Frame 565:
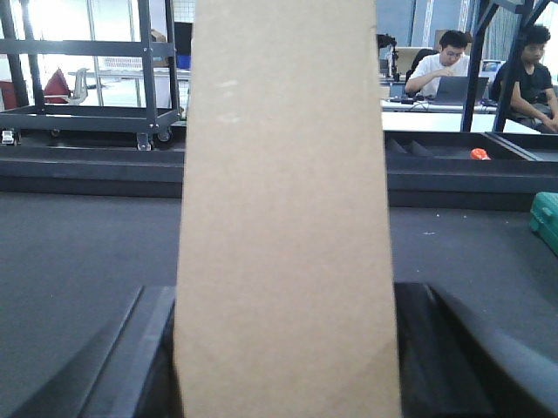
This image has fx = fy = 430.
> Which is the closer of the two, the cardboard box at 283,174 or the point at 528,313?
The cardboard box at 283,174.
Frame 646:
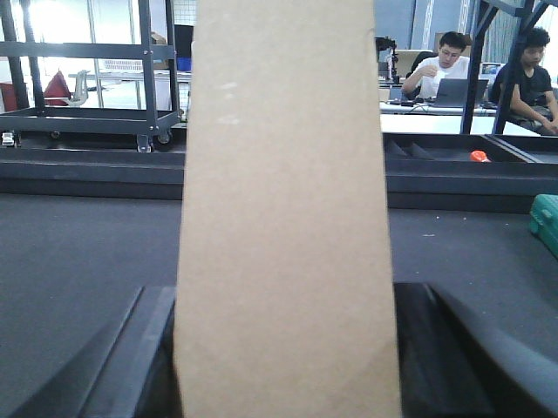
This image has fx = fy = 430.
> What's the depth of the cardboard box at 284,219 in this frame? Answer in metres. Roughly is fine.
0.09 m.
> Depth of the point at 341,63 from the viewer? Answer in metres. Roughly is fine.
0.10 m.
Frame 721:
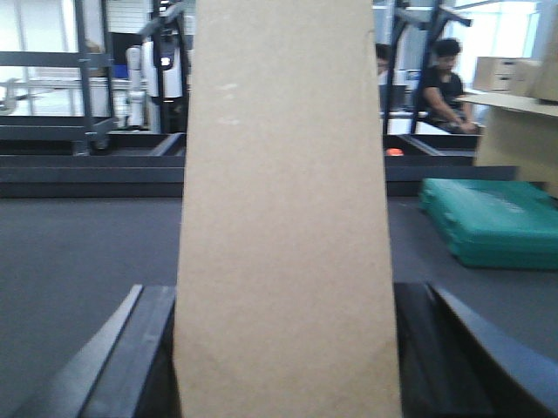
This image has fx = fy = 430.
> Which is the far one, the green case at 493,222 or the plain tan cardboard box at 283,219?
The green case.
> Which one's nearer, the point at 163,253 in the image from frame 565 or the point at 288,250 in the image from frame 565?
The point at 288,250 in the image from frame 565.
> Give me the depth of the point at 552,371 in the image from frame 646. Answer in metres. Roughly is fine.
0.07 m.
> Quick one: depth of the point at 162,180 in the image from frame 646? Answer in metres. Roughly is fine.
1.00 m.
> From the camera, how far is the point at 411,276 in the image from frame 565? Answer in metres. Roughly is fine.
0.70 m.
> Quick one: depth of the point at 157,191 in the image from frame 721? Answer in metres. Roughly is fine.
1.09 m.
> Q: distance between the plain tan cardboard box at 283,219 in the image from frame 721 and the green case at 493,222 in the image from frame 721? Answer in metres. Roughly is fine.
0.80 m.
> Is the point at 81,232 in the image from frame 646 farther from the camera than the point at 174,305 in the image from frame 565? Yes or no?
Yes.
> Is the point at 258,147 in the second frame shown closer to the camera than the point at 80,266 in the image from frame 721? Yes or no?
Yes.
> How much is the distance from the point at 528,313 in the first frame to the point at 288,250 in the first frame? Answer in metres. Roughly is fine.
0.64 m.
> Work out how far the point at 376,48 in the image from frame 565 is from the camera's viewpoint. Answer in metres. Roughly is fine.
0.10 m.
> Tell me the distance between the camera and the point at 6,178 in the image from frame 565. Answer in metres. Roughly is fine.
1.04 m.
